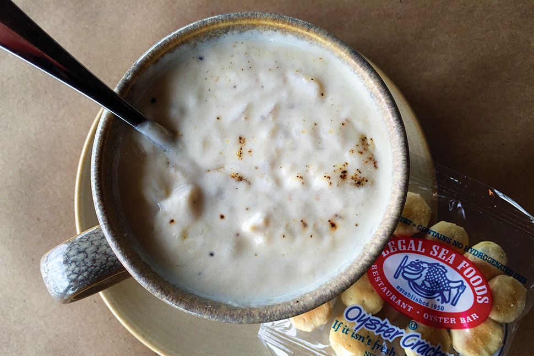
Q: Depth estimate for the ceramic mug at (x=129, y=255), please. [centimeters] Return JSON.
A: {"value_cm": 18.5}
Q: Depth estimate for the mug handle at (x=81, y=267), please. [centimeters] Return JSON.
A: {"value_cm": 18.7}
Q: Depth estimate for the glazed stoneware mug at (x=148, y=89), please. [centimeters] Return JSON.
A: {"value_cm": 20.0}
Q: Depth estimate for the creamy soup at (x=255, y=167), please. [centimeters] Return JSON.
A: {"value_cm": 19.3}
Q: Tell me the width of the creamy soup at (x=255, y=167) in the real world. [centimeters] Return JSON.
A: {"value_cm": 9.4}
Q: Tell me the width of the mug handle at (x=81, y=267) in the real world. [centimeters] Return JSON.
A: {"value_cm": 2.0}
